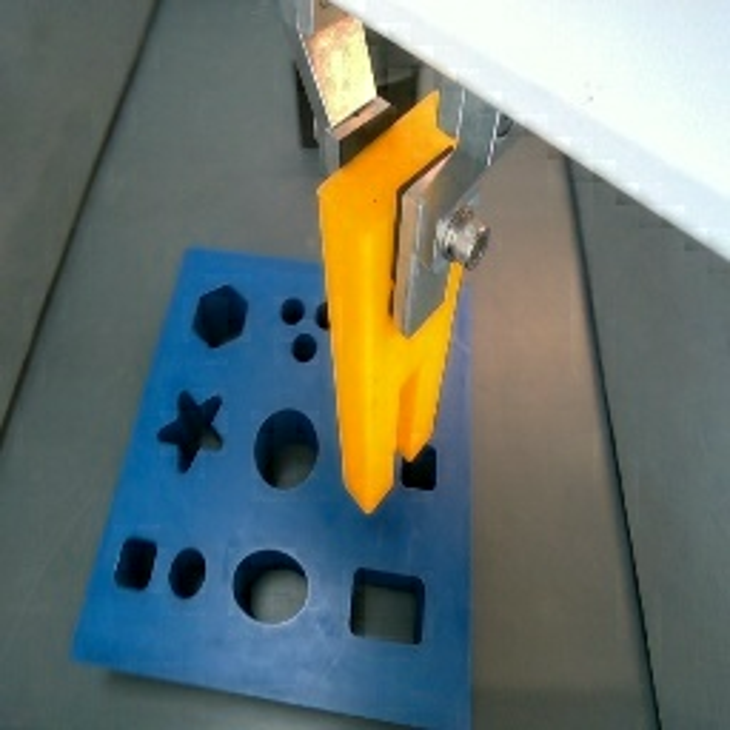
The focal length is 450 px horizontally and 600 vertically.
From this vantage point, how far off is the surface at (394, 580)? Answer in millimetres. 287
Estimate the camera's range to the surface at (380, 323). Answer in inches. 6
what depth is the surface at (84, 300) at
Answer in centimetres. 40
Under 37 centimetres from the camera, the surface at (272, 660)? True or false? true
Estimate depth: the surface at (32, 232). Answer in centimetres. 40
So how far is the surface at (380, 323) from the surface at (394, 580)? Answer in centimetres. 18
